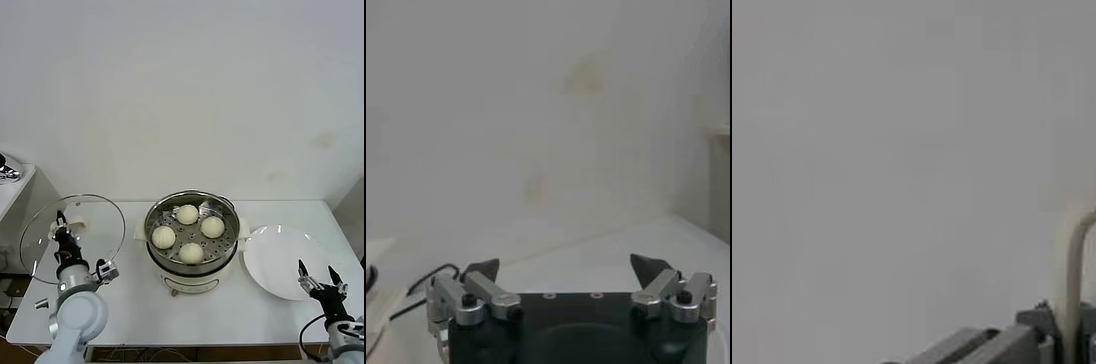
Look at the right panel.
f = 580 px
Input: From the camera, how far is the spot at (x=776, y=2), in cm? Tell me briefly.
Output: The spot at (x=776, y=2) is at a depth of 56.1cm.
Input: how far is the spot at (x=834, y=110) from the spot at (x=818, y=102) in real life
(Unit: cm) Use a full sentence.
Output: In the real scene, the spot at (x=818, y=102) and the spot at (x=834, y=110) are separated by 1.7cm, point to point.
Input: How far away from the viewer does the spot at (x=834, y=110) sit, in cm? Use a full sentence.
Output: From where the picture was taken, the spot at (x=834, y=110) is about 59.9cm away.
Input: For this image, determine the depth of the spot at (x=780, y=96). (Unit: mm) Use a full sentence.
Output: The z-distance from the camera to the spot at (x=780, y=96) is 603mm.
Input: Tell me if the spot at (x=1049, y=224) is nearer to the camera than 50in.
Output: Yes
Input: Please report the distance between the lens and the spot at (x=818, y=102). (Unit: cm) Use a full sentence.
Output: Looking through the camera, the spot at (x=818, y=102) is about 59.7cm away.
